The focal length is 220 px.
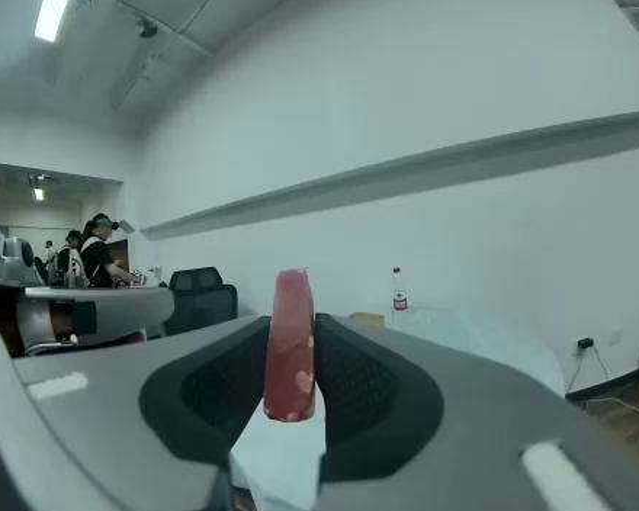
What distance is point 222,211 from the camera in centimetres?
175.1

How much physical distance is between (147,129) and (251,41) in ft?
6.93

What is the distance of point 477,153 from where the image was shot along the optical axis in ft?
3.04

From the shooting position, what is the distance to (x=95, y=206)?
260.7cm

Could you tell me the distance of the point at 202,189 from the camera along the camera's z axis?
164.2 cm

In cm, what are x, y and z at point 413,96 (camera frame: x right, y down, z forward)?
(48.9, -76.6, 87.7)

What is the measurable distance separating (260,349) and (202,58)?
2.78 m

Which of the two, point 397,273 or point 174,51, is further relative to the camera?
point 174,51

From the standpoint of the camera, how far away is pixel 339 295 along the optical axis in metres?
1.34

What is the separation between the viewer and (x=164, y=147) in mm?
1958

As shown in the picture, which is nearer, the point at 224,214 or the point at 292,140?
the point at 292,140

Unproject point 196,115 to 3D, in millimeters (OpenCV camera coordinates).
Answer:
(-1184, -1325, 1641)

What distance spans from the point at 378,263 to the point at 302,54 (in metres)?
1.45

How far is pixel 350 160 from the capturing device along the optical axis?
106.9cm

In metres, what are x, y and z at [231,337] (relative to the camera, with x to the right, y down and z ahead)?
(-0.036, 0.035, 0.087)

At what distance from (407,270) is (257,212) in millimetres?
1101

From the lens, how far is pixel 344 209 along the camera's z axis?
1.28 meters

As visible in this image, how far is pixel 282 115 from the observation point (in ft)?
3.99

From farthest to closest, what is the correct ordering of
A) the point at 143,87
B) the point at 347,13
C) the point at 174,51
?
the point at 143,87, the point at 174,51, the point at 347,13

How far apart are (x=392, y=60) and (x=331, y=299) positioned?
143.2 cm

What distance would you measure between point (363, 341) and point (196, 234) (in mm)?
2246

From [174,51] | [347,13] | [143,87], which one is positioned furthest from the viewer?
[143,87]

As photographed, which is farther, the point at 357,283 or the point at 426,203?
the point at 357,283
